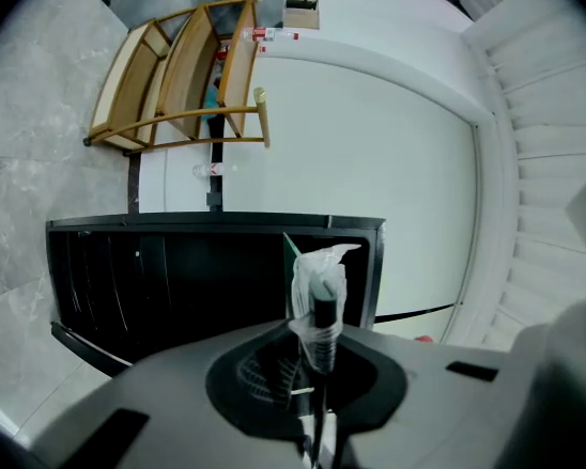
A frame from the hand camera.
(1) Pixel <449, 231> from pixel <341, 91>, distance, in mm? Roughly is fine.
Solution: 1322 millimeters
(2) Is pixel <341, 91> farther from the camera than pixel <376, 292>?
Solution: yep
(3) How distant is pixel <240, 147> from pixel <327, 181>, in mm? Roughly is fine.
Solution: 535 millimeters
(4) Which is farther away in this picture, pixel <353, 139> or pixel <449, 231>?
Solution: pixel <449, 231>
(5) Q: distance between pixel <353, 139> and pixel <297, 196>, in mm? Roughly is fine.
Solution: 490 millimeters
